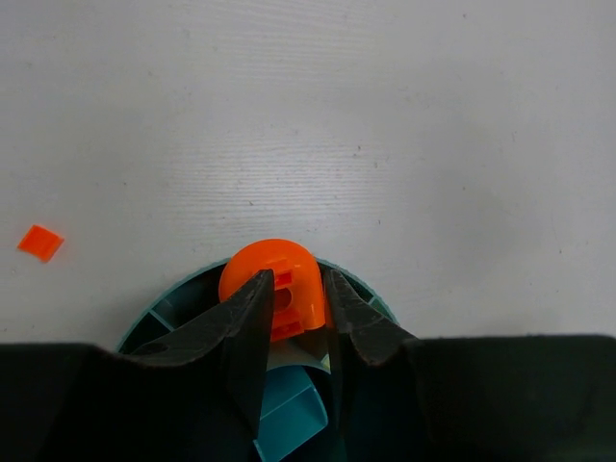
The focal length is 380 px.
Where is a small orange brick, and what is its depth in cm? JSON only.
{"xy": [41, 243], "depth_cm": 21.7}
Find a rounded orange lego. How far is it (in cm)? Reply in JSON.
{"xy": [298, 288], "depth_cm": 16.6}
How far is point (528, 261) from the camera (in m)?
0.34
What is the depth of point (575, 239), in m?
0.36
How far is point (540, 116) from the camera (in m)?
0.35
